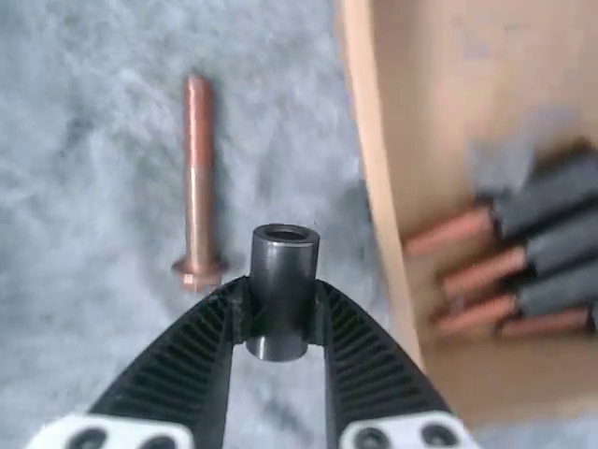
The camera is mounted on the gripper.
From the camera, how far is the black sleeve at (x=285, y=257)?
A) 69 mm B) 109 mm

B

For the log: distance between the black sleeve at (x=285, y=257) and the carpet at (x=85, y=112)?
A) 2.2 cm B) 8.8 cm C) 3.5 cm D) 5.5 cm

B

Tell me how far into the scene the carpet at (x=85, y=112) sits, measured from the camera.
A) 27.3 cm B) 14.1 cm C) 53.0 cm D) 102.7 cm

B

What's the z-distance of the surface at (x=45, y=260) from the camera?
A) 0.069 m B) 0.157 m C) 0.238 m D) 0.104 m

B

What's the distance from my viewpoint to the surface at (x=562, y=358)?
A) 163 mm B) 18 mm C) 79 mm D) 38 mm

A

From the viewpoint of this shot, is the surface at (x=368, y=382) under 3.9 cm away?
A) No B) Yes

A

